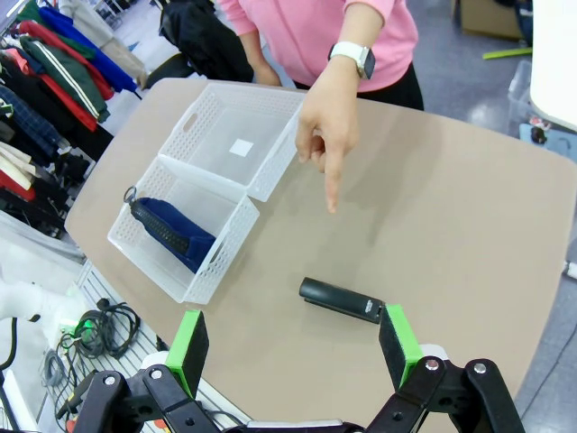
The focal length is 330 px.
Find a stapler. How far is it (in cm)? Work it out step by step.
Pixel: (342, 300)
Endpoints: (337, 312), (344, 288)
Size in pixels = sqrt((344 - 337)**2 + (312 - 288)**2) = 25 px
True size ~ 3.3 cm
Depth = focal length * true size / size in pixels = 330 * 3.3 / 25 = 43.6 cm
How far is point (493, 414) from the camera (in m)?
0.065
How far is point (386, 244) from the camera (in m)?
0.476
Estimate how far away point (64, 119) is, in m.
1.486
